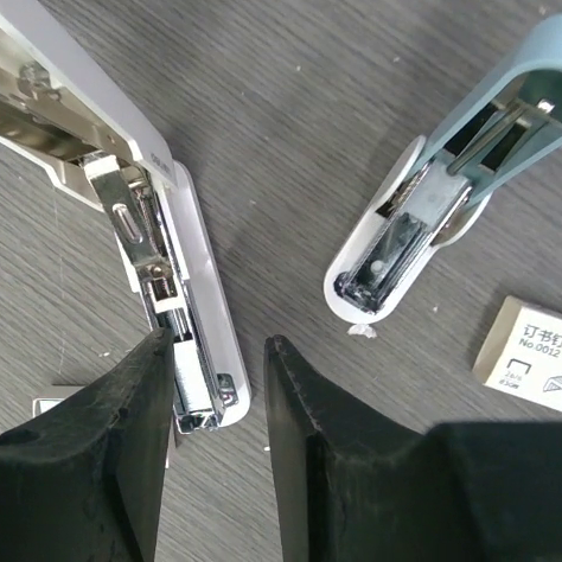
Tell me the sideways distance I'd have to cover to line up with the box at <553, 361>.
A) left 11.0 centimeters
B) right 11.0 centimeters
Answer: B)
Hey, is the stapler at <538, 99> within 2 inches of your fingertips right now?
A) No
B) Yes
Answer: A)
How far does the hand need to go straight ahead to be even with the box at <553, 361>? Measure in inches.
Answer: 0.2 inches.
